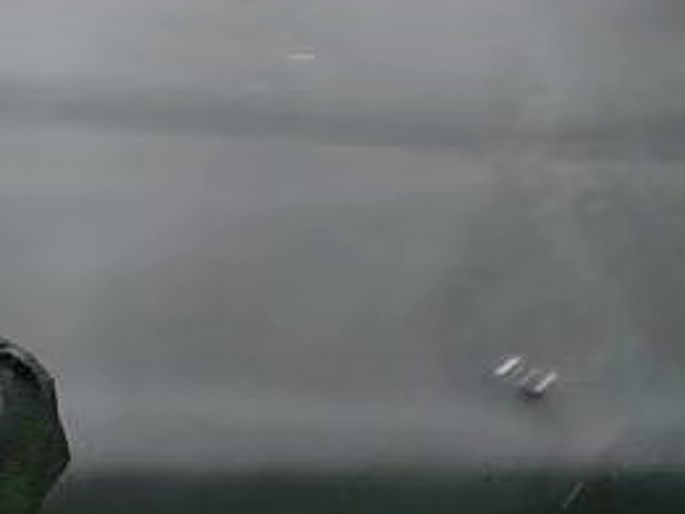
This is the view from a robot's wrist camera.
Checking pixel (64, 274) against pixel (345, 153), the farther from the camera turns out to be pixel (345, 153).
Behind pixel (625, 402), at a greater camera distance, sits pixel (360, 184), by 3.4 centimeters.
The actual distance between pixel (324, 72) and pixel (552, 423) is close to 10.1 centimeters.
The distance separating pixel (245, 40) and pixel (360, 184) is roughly 5.5 centimeters.
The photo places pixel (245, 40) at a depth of 23.9 centimeters.
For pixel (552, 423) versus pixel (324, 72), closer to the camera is pixel (552, 423).
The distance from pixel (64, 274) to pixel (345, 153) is 6.3 centimeters.
